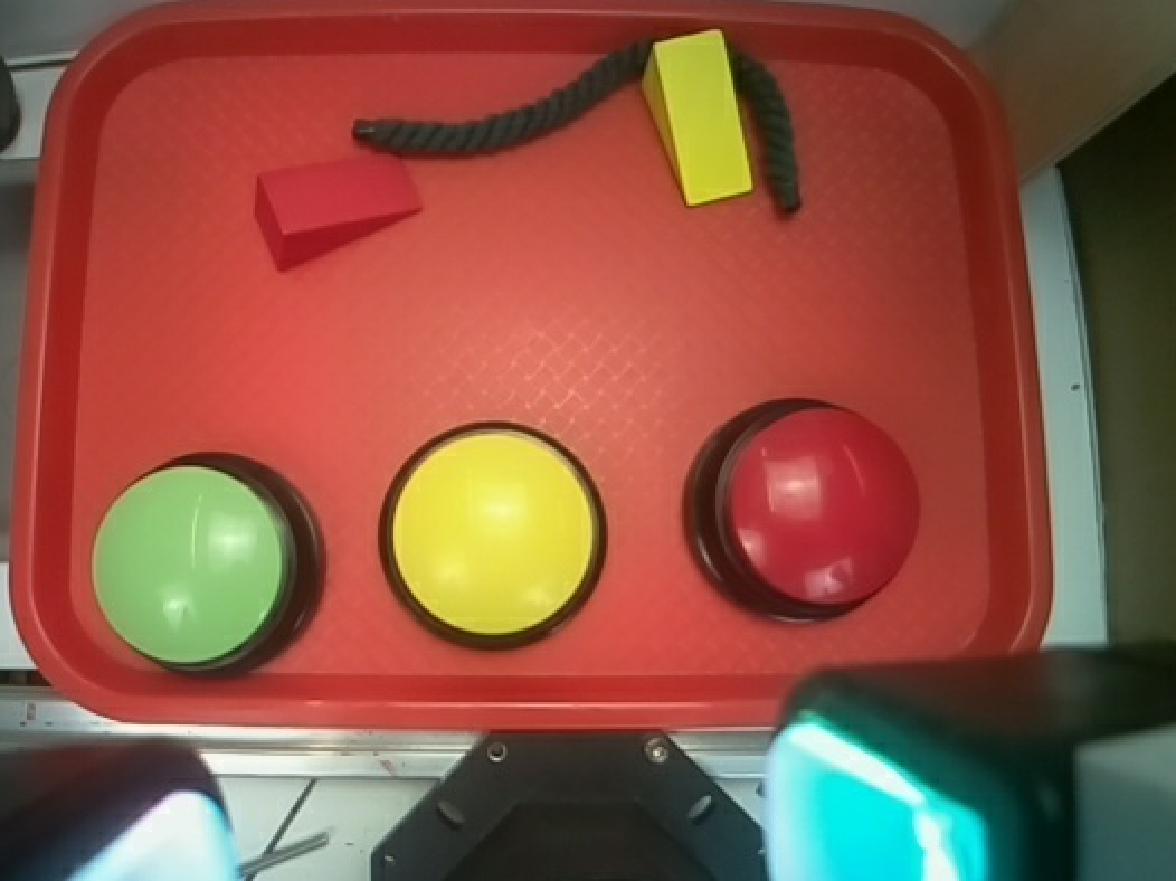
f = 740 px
farther from camera (the yellow-domed button located at (492, 526) vs the small red angular block)	the small red angular block
the red tray z distance from camera	30.8 centimeters
the small red angular block longest visible dimension	6.6 centimeters
the red button located at (821, 488) grasp width	7.5 centimeters
